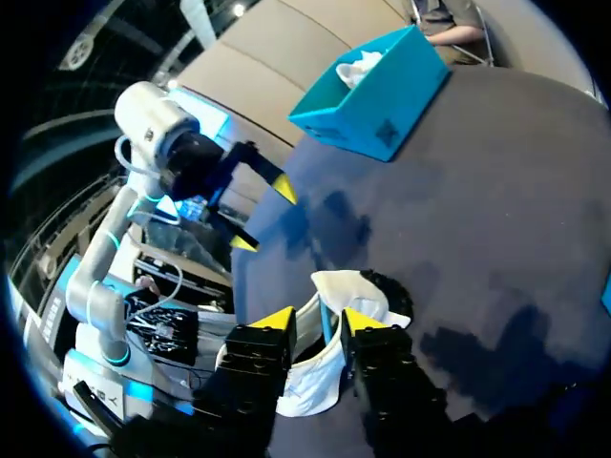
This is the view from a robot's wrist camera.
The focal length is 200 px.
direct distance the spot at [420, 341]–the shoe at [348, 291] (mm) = 116
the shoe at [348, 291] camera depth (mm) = 182
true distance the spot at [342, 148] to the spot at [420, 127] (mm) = 219
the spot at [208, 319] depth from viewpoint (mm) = 1354
